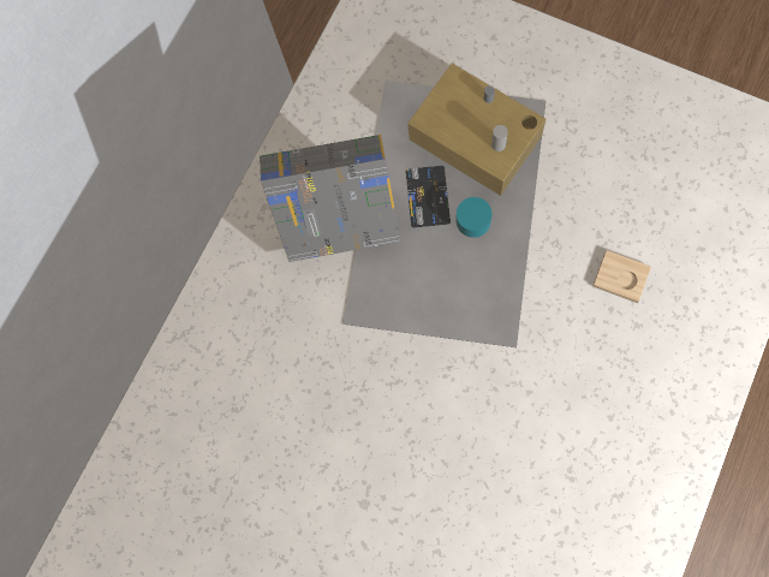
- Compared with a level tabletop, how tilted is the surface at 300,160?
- ~24 degrees.
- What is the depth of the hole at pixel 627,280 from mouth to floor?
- ~0.5 centimeters.
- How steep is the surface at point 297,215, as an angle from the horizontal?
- ~66 degrees.
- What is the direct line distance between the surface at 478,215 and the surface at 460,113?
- ~14.1 centimeters.
